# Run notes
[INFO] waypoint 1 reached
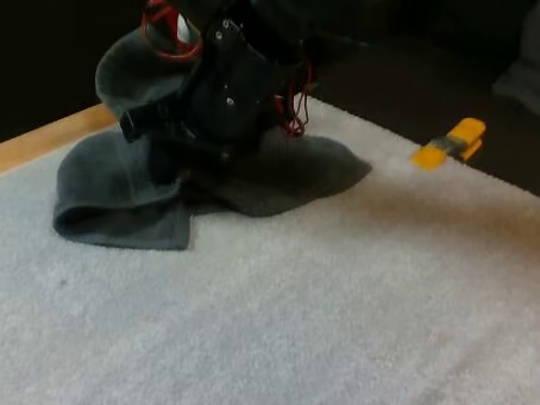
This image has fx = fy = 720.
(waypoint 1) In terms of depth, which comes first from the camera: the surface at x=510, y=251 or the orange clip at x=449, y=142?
The surface at x=510, y=251 is closer.

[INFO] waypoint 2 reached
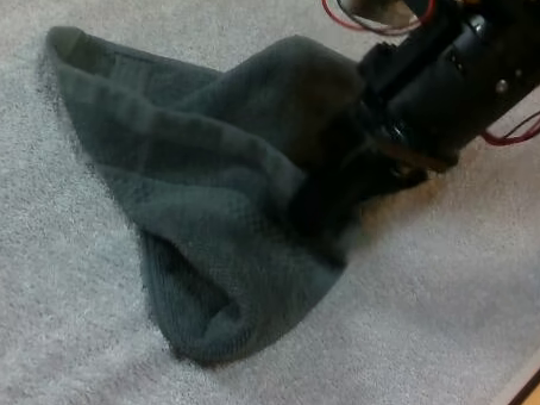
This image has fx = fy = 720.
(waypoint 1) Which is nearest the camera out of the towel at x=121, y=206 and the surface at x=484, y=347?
Should be the surface at x=484, y=347.

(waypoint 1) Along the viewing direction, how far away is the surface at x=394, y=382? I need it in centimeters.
Its depth is about 46.8 centimeters.

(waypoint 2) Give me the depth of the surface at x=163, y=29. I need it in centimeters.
Depth: 48.8 centimeters.

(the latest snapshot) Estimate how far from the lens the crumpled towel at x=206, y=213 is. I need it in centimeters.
Estimated at 40.3 centimeters.

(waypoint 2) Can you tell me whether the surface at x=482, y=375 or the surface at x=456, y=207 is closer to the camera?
The surface at x=482, y=375 is in front.

